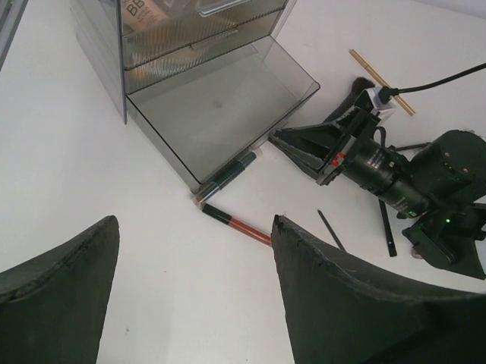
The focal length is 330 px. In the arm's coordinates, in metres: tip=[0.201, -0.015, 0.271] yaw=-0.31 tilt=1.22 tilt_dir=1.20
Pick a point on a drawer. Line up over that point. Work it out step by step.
Drawer: pixel (206, 49)
Going straight down, the gripper lands at: (160, 268)
Offset right in the picture ≈ 0.044 m
Offset up in the picture ≈ 0.260 m
Picture right, in the arm's axes = (cos(yaw), sin(yaw)) = (cos(-0.31), sin(-0.31)) = (0.952, -0.305)
Picture up, in the arm's axes = (-sin(yaw), cos(yaw)) = (0.305, 0.952)
Move = offset right × picture right + offset up × picture up = 0.044 × (0.952, -0.305) + 0.260 × (0.305, 0.952) = (0.121, 0.234) m
Target = tip + move = (0.201, -0.015) + (0.121, 0.234) = (0.322, 0.219) m
Distance to move = √(0.121² + 0.234²) = 0.263 m
Lined up before the move (within 0.02 m)? 0.263 ≥ 0.02, so no
